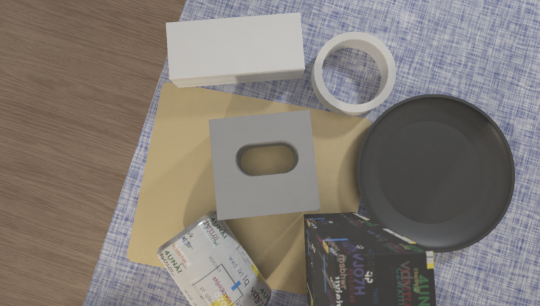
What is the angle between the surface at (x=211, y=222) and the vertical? 32 degrees
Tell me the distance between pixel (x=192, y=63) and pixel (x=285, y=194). 17 centimetres
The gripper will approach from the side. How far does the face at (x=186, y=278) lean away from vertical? 67 degrees
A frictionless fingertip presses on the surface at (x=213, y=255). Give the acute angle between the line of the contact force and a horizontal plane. 62 degrees
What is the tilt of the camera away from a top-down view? 3 degrees
